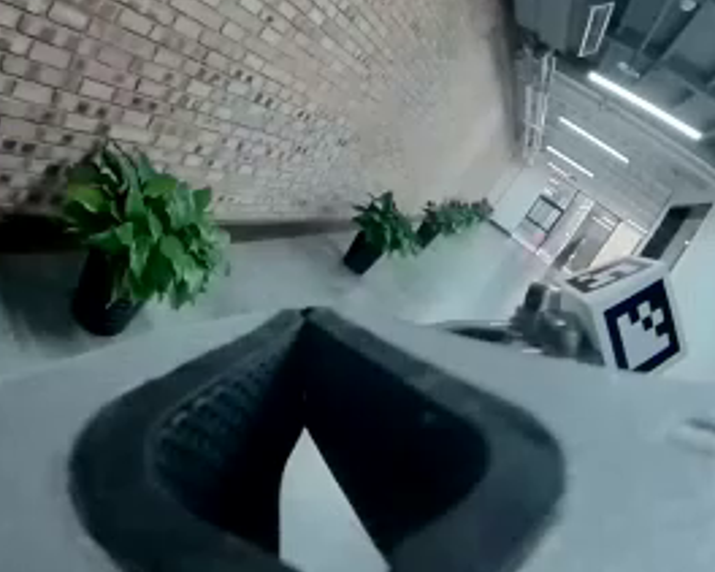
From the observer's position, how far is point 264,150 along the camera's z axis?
73.45 inches

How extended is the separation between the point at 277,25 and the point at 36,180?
3.412ft

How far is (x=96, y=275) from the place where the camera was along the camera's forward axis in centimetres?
111.2

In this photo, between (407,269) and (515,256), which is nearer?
(407,269)

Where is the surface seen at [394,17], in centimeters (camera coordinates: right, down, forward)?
(23.8, -139.9, 185.8)

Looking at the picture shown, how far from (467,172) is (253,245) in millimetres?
4207

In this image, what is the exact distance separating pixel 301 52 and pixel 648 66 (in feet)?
10.334

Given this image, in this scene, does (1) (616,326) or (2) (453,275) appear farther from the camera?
(2) (453,275)

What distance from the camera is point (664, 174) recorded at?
521.0 cm

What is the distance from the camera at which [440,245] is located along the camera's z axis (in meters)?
5.445

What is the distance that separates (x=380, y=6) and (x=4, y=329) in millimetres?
2060

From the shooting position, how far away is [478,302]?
4.547 m

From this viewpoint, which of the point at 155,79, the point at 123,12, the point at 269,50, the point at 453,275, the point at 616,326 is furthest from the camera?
the point at 453,275

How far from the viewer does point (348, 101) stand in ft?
7.014

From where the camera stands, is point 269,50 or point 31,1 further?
point 269,50

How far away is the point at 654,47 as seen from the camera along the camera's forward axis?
2659 mm

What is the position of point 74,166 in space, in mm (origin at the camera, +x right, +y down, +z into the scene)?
(-923, -323, 1113)

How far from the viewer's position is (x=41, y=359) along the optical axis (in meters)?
1.055

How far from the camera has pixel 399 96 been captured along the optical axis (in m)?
2.612

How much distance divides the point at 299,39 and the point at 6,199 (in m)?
1.267

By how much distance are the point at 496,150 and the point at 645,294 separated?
610.2 centimetres

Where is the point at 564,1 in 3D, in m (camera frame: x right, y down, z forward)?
(1.590, -1.871, 2.308)

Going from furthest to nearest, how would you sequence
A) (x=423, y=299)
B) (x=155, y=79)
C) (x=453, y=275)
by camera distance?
(x=453, y=275)
(x=423, y=299)
(x=155, y=79)
